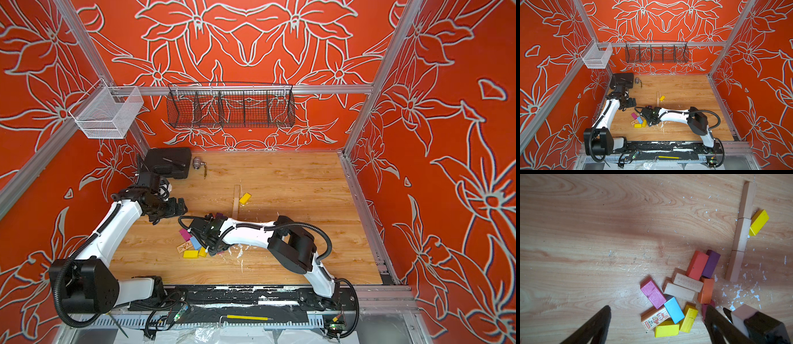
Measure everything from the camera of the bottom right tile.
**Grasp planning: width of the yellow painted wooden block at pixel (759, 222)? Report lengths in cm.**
I'd say 3 cm.

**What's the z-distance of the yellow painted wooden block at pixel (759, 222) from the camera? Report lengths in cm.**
I'd estimate 24 cm.

